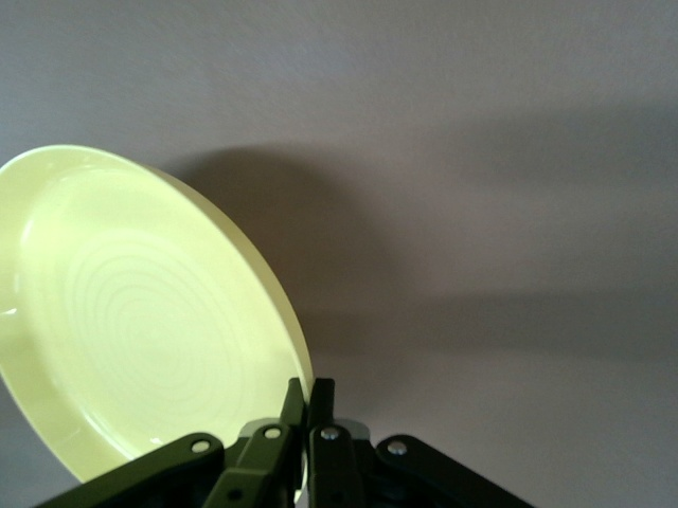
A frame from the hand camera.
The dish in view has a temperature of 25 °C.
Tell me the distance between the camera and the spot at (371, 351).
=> Around 0.234 metres.
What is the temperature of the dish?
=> 25 °C
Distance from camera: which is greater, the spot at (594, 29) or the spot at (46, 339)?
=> The spot at (46, 339).
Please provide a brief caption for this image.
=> Robotic gripper holding a dish
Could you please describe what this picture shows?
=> A black gripper holds a glossy, pale yellow-green plate by its rim in front of a plain grey surface on which shadows fall.
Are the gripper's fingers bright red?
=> No, they are black.
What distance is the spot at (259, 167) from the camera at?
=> Around 0.209 metres.
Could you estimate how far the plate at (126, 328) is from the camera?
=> Around 0.200 metres.
